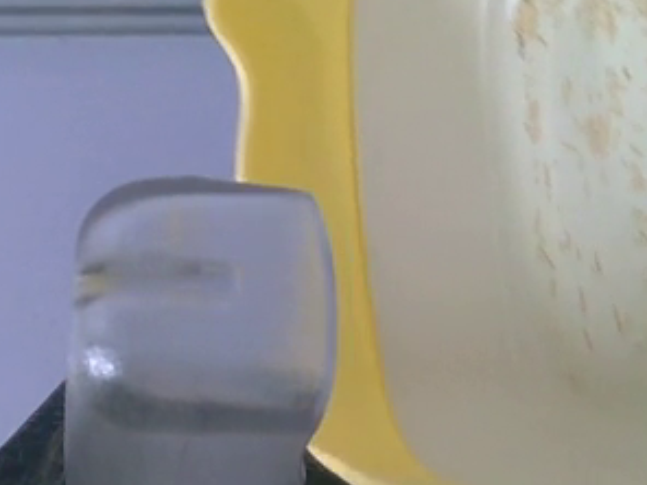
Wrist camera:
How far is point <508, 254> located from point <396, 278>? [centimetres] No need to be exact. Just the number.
6
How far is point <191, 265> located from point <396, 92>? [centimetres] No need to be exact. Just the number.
37
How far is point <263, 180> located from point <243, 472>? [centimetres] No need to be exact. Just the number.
31
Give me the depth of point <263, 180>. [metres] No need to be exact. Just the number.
0.40
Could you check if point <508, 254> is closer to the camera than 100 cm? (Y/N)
Y
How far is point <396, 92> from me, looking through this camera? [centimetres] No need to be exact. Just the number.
44
